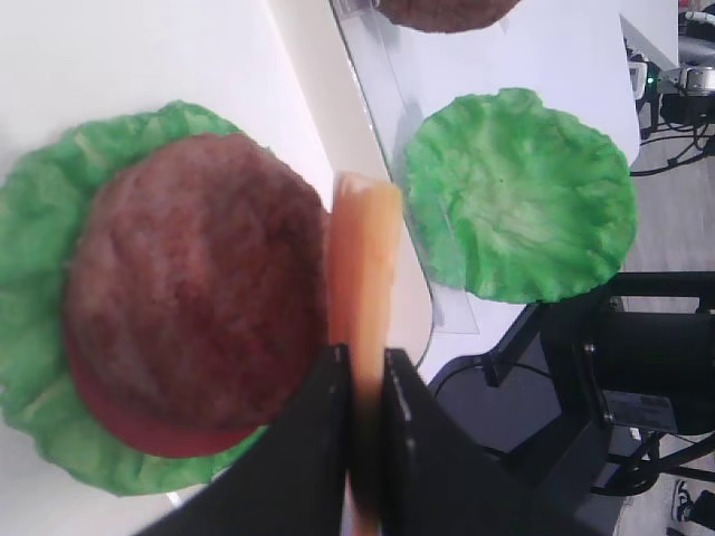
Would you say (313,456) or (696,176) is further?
(696,176)

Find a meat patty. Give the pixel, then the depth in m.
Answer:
[189, 280], 0.144 m

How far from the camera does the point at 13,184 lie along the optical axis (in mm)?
135

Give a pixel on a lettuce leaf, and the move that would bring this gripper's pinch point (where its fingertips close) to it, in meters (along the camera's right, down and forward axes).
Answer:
(520, 197), offset (0.078, -0.051, 0.149)

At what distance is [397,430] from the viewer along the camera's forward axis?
84mm

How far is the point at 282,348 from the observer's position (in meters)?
0.168

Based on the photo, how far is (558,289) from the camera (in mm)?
285

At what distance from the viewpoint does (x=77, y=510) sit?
167mm

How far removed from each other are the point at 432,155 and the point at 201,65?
4.87 inches

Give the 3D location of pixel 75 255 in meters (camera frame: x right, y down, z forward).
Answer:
(-0.070, 0.003, 0.137)

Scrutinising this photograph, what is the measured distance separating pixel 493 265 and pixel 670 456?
0.277 metres

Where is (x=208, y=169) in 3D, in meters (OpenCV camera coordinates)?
(-0.041, -0.020, 0.150)

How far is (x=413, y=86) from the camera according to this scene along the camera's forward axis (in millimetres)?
301

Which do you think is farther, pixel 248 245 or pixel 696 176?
pixel 696 176

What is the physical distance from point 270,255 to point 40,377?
0.220ft

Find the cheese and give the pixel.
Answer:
(364,257)

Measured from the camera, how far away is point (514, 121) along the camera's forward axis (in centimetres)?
25.2

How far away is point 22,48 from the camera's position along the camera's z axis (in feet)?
0.523

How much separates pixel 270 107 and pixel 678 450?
0.419 metres

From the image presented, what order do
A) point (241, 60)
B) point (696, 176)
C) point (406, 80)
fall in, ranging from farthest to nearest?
point (696, 176), point (406, 80), point (241, 60)
